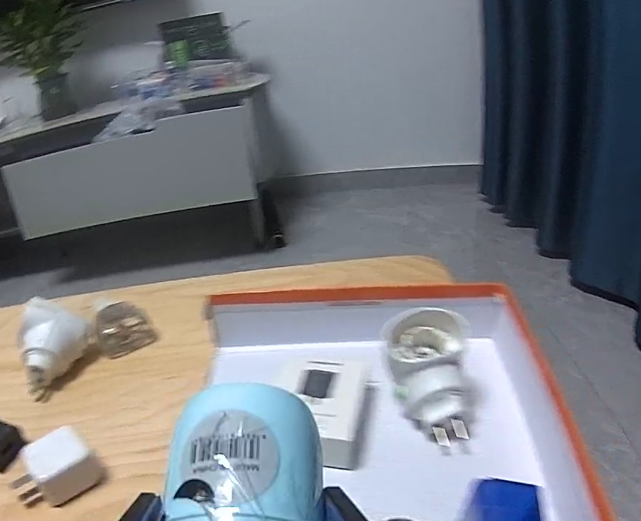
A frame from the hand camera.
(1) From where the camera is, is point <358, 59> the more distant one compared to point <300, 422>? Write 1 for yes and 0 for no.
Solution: 1
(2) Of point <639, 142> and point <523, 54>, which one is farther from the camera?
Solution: point <523, 54>
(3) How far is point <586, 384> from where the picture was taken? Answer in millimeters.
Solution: Roughly 946 mm.
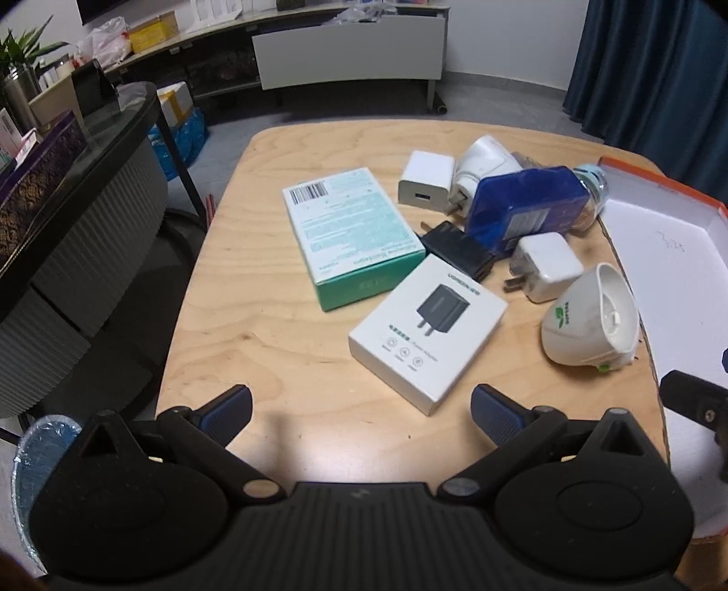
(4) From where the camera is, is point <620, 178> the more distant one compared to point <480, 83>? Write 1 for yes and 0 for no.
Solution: 0
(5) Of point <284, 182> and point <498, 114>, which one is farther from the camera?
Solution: point <498, 114>
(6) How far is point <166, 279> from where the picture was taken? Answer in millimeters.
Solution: Roughly 754 mm.
